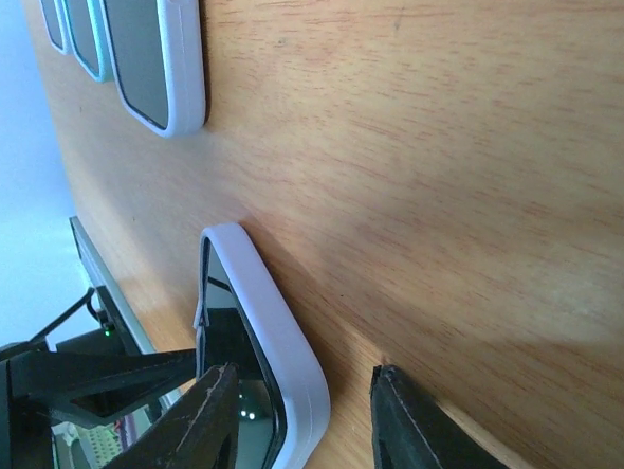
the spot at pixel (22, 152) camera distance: 58.9 cm.
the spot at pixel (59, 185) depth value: 63.4 cm.
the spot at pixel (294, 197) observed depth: 10.8 cm.
